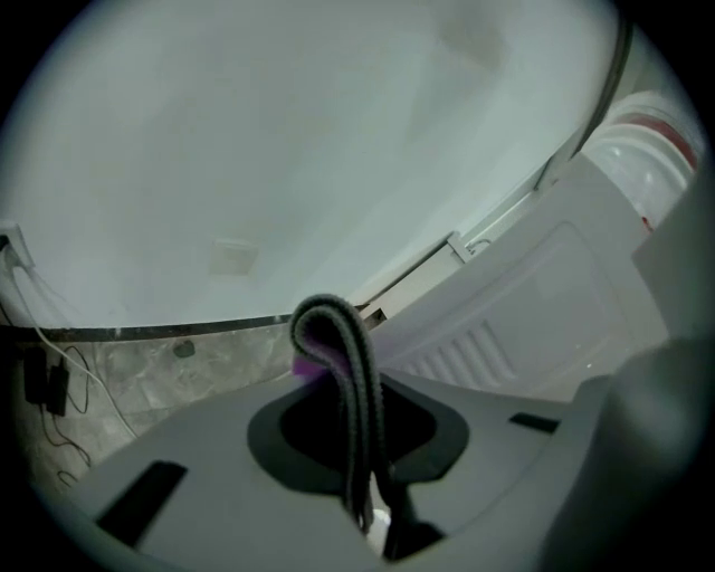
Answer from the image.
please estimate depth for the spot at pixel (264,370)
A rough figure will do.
Roughly 520 mm.
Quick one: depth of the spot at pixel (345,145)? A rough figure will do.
Roughly 219 mm.
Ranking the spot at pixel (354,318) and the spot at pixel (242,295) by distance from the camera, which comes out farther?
The spot at pixel (242,295).
